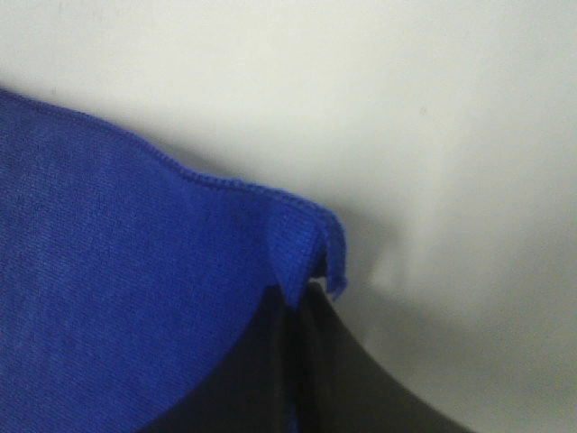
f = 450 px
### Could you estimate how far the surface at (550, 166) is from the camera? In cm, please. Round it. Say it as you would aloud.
Fourteen centimetres.

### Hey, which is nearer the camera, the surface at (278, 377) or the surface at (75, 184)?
The surface at (278, 377).

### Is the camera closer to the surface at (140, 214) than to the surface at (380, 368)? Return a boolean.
False

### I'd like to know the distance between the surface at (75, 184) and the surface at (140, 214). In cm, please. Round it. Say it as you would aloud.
Three centimetres.

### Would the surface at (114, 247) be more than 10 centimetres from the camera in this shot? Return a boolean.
True

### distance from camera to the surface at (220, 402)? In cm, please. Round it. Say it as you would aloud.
Seven centimetres.

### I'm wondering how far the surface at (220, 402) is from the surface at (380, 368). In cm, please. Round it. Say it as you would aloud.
Three centimetres.

